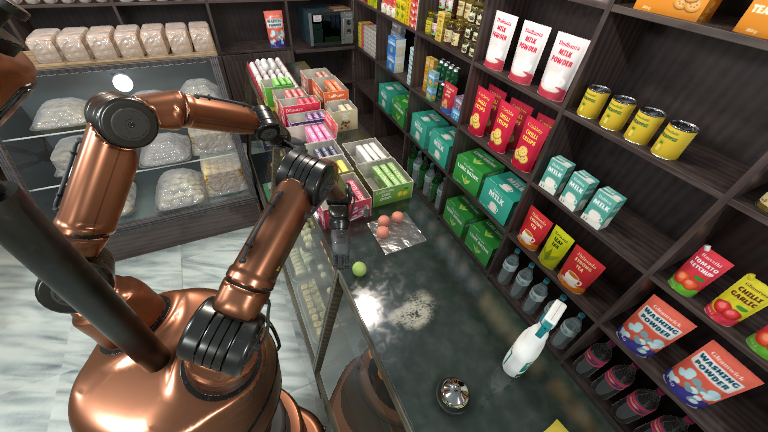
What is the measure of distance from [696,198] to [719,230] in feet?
0.481

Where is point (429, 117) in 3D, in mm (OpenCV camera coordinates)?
(372, -805, 2619)

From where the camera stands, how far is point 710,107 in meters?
1.214

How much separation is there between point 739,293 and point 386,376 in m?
1.213

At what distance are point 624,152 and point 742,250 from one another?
1.888 ft

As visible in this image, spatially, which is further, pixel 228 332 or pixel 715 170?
pixel 715 170

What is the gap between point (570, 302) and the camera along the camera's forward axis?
2.052 metres

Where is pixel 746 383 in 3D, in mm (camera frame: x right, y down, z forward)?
(1274, 589, 1127)

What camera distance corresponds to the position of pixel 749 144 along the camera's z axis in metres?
1.147

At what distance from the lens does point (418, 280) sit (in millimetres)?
1050

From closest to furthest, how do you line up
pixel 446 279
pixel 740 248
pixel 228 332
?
pixel 228 332 < pixel 446 279 < pixel 740 248

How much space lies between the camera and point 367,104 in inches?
153.21

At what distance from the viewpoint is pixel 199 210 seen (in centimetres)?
231.9

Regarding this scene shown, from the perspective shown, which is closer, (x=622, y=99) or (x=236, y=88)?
(x=622, y=99)

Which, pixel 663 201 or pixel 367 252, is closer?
pixel 367 252

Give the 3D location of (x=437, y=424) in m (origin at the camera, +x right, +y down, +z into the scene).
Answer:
(0.126, 0.490, 0.754)

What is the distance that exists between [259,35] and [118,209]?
3237 millimetres

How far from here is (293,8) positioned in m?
3.197

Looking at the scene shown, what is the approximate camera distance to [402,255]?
3.687ft

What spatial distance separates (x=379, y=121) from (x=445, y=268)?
8.616ft

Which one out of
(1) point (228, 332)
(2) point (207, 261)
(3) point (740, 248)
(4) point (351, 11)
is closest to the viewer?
(1) point (228, 332)

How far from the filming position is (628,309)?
1619mm

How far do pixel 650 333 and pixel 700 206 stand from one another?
1.862 ft
